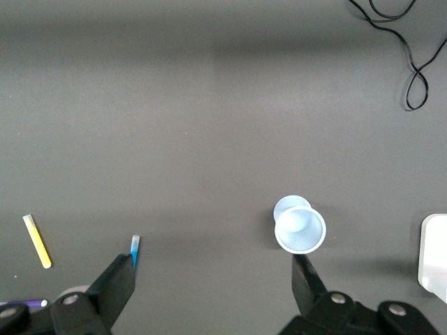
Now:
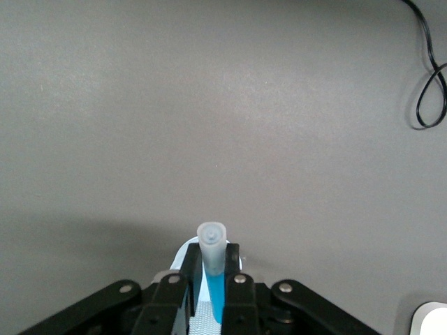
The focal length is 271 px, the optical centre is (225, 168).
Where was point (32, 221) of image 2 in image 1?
[194, 203]
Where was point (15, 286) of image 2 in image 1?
[192, 237]
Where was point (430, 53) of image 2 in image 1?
[411, 61]
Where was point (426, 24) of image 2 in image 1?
[406, 42]
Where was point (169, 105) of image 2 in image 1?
[254, 127]
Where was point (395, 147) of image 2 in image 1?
[396, 124]
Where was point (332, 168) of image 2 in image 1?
[356, 145]
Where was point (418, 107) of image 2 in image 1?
[407, 97]
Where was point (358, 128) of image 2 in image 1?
[369, 117]
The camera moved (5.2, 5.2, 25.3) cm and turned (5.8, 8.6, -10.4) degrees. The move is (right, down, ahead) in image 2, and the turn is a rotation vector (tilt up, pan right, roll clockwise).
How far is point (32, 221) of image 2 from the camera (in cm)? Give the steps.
Same point in image 1: (194, 203)
Lens distortion: small
Corrected for the turn = (194, 203) rotated by (-5.8, -8.6, 10.4) degrees = (142, 222)
Shift in x = 142 − 32 = 110 px
Pixels from centre = 142 − 225 = -83 px
Depth = (focal length × move right − pixels from centre × move ahead) ÷ shift = (271 × 5.2 − (-83) × 25.3) ÷ 110 = (1409.2 − (-2099.9)) ÷ 110 = 3509.1 ÷ 110 = 31.9 cm
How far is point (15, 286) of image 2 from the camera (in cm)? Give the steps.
Same point in image 1: (192, 237)
Lens distortion: small
Corrected for the turn = (192, 237) rotated by (-5.8, -8.6, 10.4) degrees = (133, 258)
Shift in x = 133 − 15 = 118 px
Pixels from centre = 133 − 225 = -92 px
Depth = (focal length × move right − pixels from centre × move ahead) ÷ shift = (271 × 5.2 − (-92) × 25.3) ÷ 118 = (1409.2 − (-2327.6)) ÷ 118 = 3736.8 ÷ 118 = 31.7 cm
